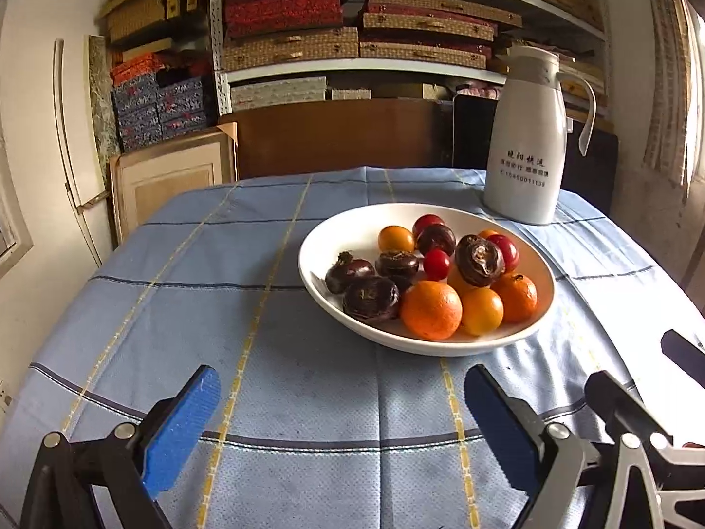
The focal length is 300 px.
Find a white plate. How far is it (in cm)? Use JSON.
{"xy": [355, 229], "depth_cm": 35.6}
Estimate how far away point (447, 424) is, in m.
0.177
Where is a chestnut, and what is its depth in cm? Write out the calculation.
Position in the image: (346, 269)
Edge pixels: (325, 281), (364, 259)
Size in the image = √((364 - 325)² + (281 - 259)²) = 45 px
Real size ≈ 3.8 cm
Distance from the camera = focal length × real size / size in the image = 300 × 3.8 / 45 = 25.3 cm
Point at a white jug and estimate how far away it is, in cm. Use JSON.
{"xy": [525, 165], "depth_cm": 37.4}
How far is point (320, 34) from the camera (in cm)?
83.7
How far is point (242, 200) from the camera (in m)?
0.518
